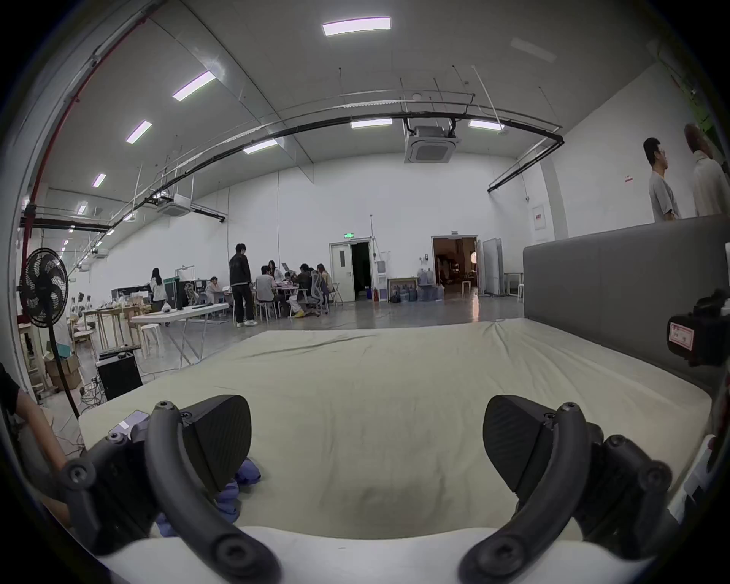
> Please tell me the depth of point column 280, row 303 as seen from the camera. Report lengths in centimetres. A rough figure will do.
507
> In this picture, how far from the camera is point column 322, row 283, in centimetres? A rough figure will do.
518
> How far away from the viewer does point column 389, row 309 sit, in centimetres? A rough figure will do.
542
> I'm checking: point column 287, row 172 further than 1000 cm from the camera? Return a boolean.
False
